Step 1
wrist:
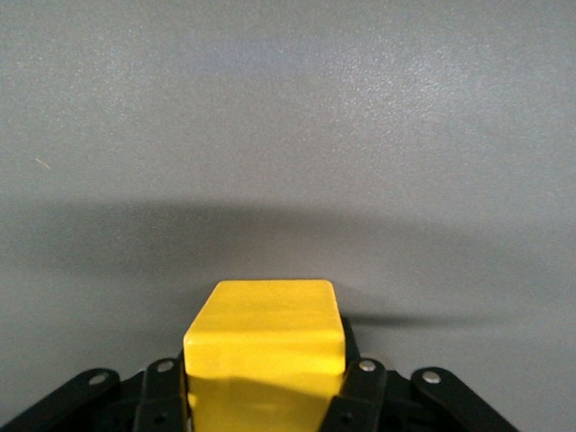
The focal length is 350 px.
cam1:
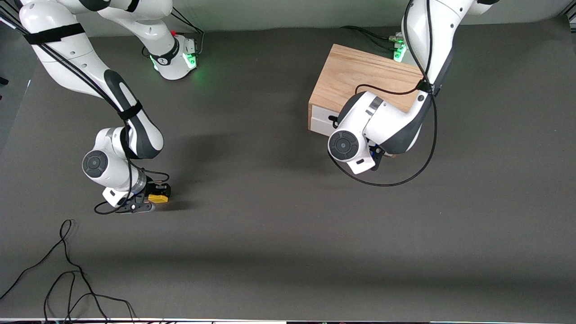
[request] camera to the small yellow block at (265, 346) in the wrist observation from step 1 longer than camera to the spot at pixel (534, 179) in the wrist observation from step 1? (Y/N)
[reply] N
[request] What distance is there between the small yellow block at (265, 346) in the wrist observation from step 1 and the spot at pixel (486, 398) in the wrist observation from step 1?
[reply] 0.124 meters
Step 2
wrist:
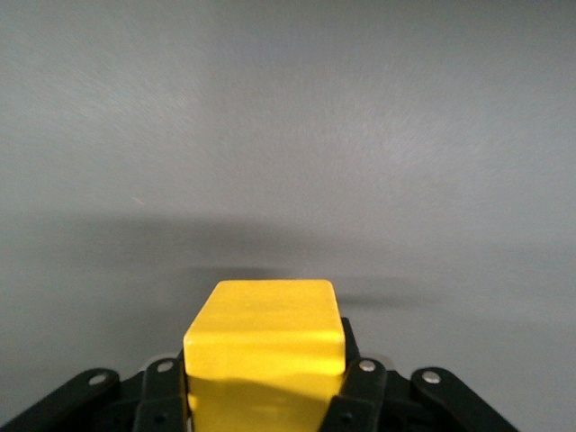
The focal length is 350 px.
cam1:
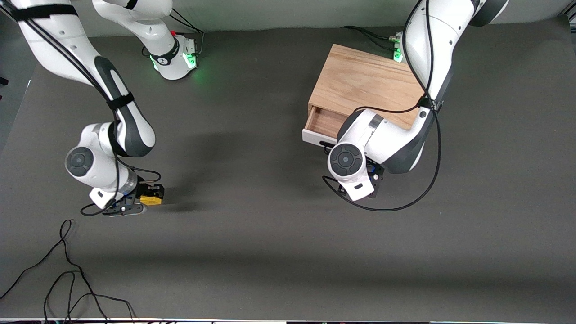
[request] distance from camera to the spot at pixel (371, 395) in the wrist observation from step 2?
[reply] 0.100 meters
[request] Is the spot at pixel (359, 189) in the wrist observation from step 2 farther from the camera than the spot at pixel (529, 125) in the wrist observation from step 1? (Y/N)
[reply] Y
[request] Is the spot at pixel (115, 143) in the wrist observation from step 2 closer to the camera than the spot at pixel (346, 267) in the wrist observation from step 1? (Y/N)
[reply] N
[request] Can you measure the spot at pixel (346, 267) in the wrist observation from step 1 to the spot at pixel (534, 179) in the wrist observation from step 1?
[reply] 0.087 meters
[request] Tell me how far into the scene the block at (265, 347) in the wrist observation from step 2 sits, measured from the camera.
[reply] 0.104 meters
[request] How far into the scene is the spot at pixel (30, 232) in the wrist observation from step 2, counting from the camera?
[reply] 0.221 meters
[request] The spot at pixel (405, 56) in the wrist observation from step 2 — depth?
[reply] 0.207 meters
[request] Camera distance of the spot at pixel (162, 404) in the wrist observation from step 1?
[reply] 0.092 meters
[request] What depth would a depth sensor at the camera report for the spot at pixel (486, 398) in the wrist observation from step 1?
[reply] 0.162 meters
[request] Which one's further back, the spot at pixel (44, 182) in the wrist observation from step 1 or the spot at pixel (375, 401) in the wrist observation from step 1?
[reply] the spot at pixel (44, 182) in the wrist observation from step 1
